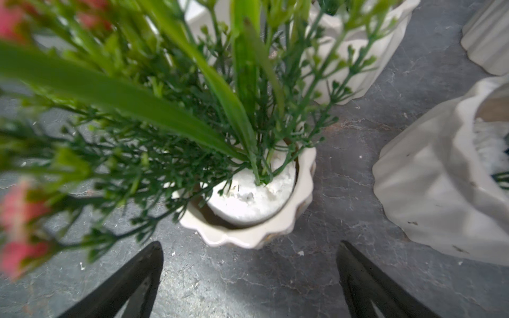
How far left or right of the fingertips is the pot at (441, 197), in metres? 0.10 right
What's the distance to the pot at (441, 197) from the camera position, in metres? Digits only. 0.09
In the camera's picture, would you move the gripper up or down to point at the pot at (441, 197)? up
